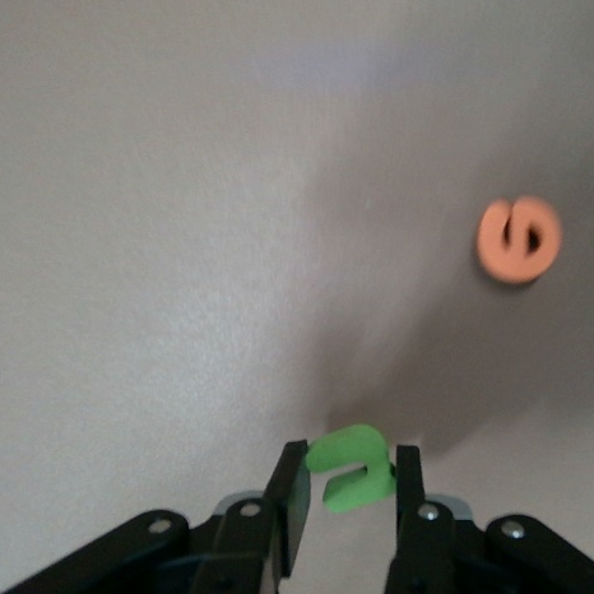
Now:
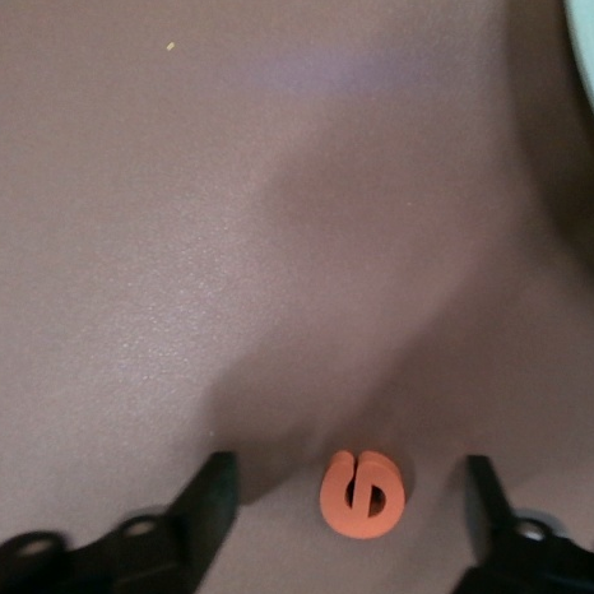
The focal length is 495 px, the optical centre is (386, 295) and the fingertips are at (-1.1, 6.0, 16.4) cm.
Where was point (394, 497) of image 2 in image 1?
[552, 231]
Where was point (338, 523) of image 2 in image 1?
[500, 265]
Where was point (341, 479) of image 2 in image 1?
[496, 225]
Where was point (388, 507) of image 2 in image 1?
[546, 240]
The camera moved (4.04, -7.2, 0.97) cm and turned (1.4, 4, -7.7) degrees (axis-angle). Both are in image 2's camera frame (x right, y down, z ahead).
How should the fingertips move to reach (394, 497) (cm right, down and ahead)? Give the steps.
Match in image 1: (552, 231)
Lens distortion: small
Corrected for the turn = (552, 231) rotated by (-1.4, -4, 7.7) degrees = (520, 264)
Parallax in y = 264 - 497 = -233 px
Pixels from centre = 264 - 295 = -31 px
Depth = (focal length * move down - pixels from centre * move ahead) / parallax = (495 * (-7.2) - (-31) * 0.97) / (-233) = (-3564 - (-30.07)) / (-233) = -3533.93 / (-233) = 15.2 cm
Right of the camera = (x - centre x) * depth / focal length = (394 - 386) * 15.2 / 495 = 0.2 cm
Down from the camera = (y - centre y) * depth / focal length = (497 - 295) * 15.2 / 495 = 6.2 cm
From the fingertips = (right, down, depth) - fingertips = (0.2, 6.2, 15.2) - (-1.1, 6.0, 16.4) = (1.3, 0.2, -1.2) cm
Is that point where the fingertips would close? yes
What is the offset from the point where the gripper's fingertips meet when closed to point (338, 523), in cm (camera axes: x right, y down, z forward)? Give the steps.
Match in image 1: (500, 265)
Lens distortion: small
Corrected for the turn = (500, 265) rotated by (-1.4, -4, 7.7) degrees = (466, 290)
Parallax in y = 290 - 523 = -233 px
Pixels from centre = 290 - 295 = -5 px
Depth = (focal length * move down - pixels from centre * move ahead) / parallax = (495 * (-7.2) - (-5) * 0.97) / (-233) = (-3564 - (-4.85)) / (-233) = -3559.15 / (-233) = 15.3 cm
Right of the camera = (x - centre x) * depth / focal length = (338 - 386) * 15.3 / 495 = -1.5 cm
Down from the camera = (y - centre y) * depth / focal length = (523 - 295) * 15.3 / 495 = 7.0 cm
From the fingertips = (right, down, depth) - fingertips = (-1.5, 7.0, 15.3) - (-1.1, 6.0, 16.4) = (-0.4, 1.0, -1.1) cm
Is that point where the fingertips would close? yes
